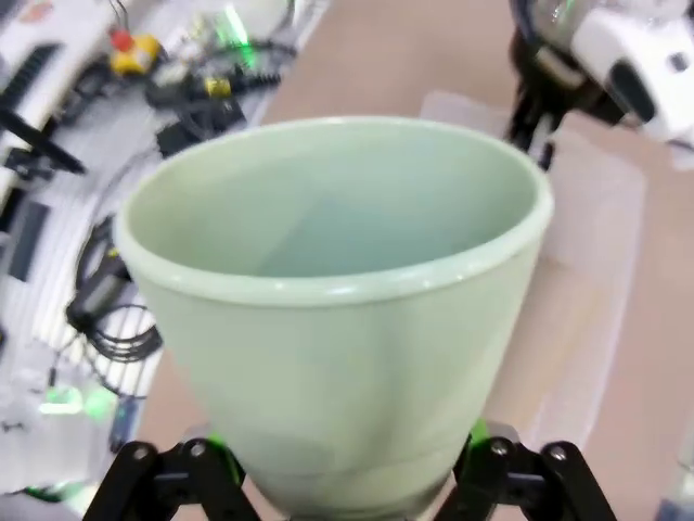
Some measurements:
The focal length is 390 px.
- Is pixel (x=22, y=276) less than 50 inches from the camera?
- Yes
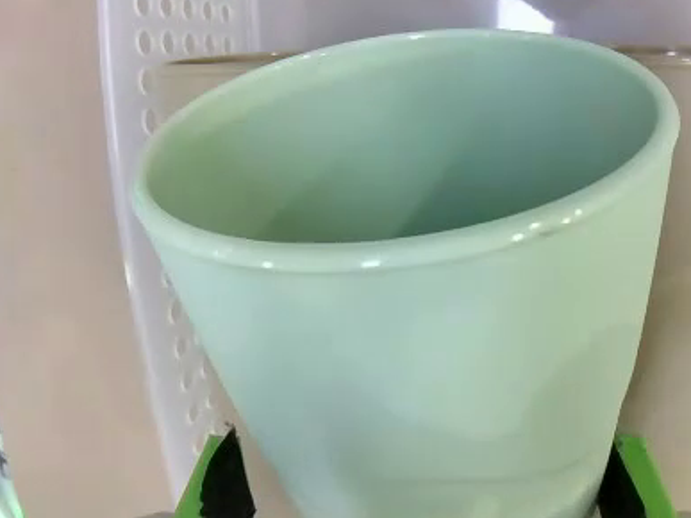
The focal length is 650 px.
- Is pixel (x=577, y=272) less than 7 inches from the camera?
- Yes
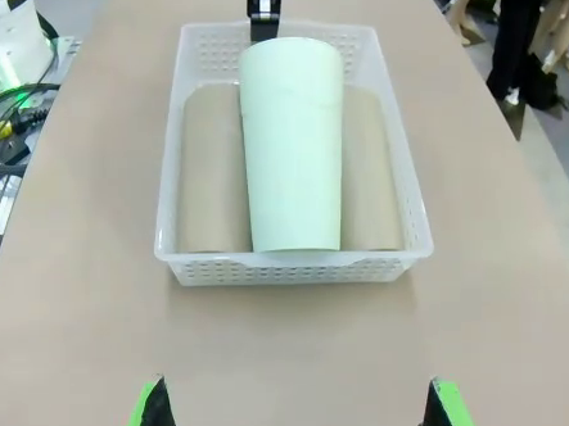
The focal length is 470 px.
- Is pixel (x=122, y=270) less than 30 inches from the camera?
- Yes
